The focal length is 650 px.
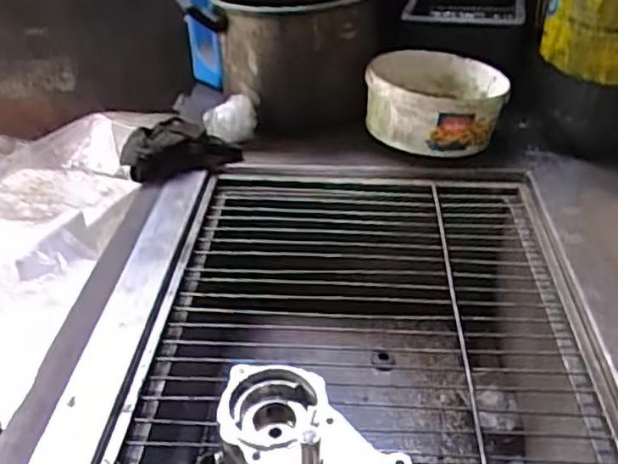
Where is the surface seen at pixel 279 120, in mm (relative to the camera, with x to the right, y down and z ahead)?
(-44, -165, 981)

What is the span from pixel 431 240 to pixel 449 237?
2.7 centimetres

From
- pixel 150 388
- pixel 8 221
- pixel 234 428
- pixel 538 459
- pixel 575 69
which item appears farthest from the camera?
pixel 8 221

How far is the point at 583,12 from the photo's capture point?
2.763ft

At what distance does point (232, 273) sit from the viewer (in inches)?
29.54

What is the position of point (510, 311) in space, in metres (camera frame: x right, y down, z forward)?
(0.215, 0.085, 0.694)

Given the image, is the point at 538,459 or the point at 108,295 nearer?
the point at 538,459

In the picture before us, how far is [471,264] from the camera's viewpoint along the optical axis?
2.515 feet

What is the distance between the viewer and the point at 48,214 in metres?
1.119

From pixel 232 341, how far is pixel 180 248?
16.9 cm

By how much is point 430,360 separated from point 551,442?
13.2cm

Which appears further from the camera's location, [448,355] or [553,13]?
[553,13]

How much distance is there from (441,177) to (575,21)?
0.255 meters

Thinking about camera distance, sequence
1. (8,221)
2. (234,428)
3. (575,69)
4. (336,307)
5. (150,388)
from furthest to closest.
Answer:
(8,221) > (575,69) > (336,307) > (150,388) > (234,428)

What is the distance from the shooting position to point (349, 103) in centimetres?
103.7

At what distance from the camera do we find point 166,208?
846 mm

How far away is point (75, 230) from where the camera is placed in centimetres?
107.8

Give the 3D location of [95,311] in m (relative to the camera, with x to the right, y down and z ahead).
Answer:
(-0.219, 0.082, 0.666)

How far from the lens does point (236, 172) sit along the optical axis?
0.937 metres

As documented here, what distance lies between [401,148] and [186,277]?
37.2cm

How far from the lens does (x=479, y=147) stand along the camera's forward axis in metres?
0.942

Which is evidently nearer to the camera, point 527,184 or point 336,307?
point 336,307

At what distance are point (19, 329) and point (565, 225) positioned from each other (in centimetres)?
83.4
